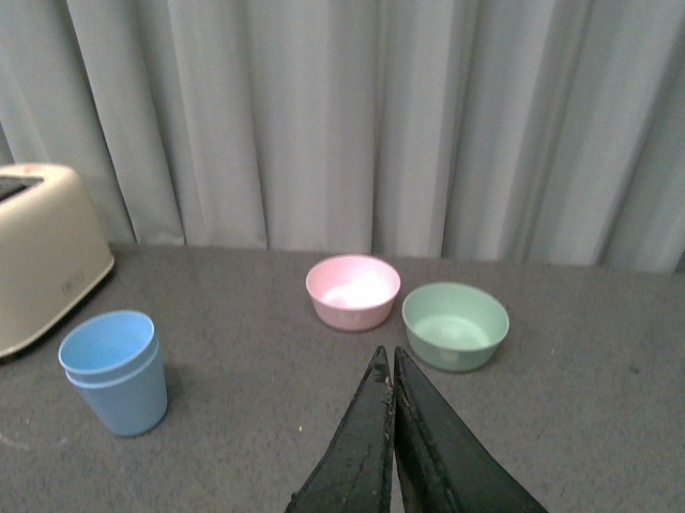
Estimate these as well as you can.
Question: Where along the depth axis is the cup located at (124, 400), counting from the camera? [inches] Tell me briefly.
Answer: The estimated depth of the cup located at (124, 400) from the camera is 14.5in.

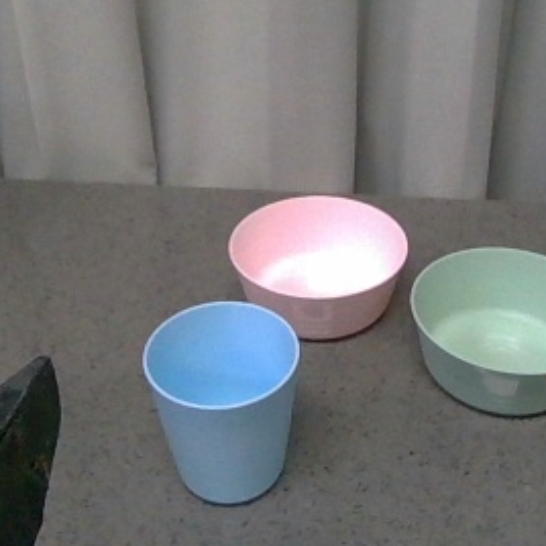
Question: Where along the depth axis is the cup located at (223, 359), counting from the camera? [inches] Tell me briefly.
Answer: The estimated depth of the cup located at (223, 359) from the camera is 17.6in.

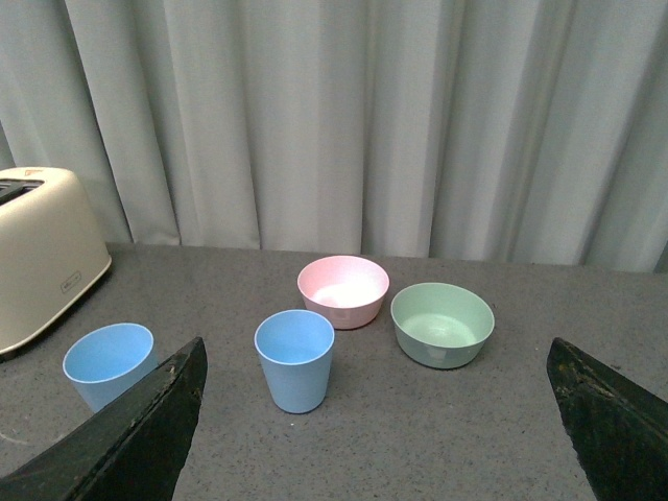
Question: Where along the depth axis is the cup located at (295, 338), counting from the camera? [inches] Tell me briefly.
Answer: The estimated depth of the cup located at (295, 338) from the camera is 17.6in.

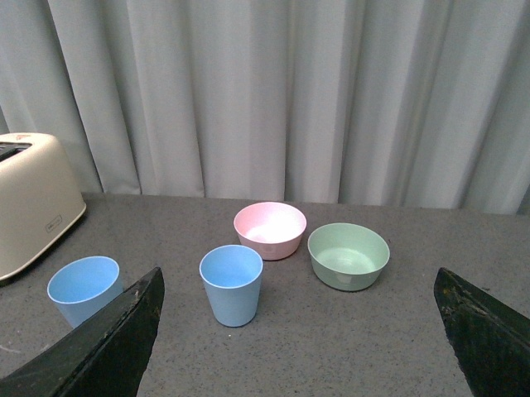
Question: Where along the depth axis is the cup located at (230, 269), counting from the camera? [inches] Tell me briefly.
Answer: The estimated depth of the cup located at (230, 269) from the camera is 17.6in.

